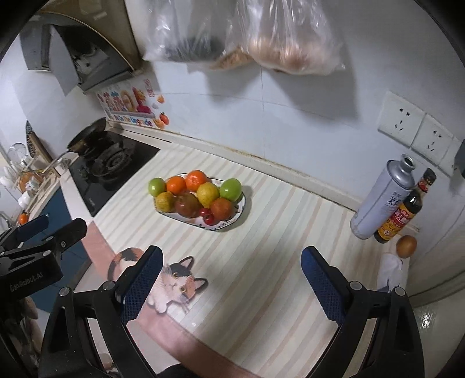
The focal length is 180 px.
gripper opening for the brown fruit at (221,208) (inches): 2
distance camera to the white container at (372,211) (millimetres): 304
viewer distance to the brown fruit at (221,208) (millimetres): 423
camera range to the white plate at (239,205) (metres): 0.46
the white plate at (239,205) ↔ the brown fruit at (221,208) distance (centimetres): 6
